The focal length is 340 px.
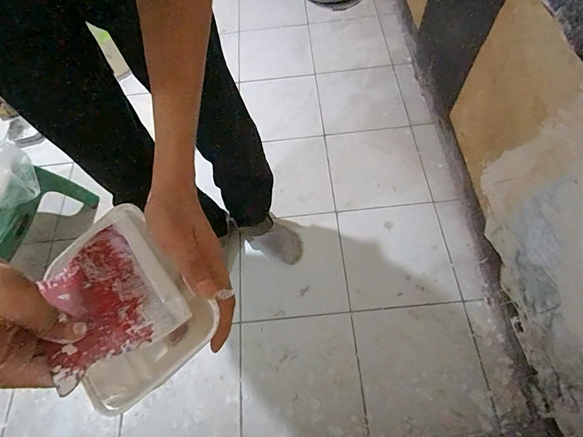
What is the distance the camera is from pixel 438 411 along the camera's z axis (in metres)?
0.796

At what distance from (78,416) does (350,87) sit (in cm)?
125.6

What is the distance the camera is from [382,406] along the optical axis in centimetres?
80.5

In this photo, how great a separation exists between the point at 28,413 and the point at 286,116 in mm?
1084

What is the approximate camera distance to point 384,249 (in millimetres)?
956

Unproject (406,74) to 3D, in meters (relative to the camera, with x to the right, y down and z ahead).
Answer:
(0.413, -0.522, 1.184)

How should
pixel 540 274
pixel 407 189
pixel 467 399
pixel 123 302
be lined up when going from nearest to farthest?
pixel 123 302 < pixel 540 274 < pixel 467 399 < pixel 407 189

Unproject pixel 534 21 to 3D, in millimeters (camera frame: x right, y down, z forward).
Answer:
(451, -366, 602)

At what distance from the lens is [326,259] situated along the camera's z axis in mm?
955

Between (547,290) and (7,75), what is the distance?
997 mm

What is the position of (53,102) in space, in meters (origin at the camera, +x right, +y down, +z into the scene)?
(-0.357, -0.175, 0.504)

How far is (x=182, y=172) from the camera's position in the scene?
12.95 inches

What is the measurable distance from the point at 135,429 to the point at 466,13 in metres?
1.318

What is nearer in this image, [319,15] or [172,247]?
[172,247]

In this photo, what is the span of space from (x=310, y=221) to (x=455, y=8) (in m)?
0.711

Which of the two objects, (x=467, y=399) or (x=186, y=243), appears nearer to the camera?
(x=186, y=243)

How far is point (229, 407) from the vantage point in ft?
2.724

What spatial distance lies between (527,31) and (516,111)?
6.08 inches

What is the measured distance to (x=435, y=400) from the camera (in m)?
0.808

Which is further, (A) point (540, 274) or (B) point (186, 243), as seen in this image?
(A) point (540, 274)

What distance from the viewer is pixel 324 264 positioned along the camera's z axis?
37.38 inches

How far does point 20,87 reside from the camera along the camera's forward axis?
47.5 centimetres

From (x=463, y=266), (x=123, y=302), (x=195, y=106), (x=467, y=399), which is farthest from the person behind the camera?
(x=463, y=266)
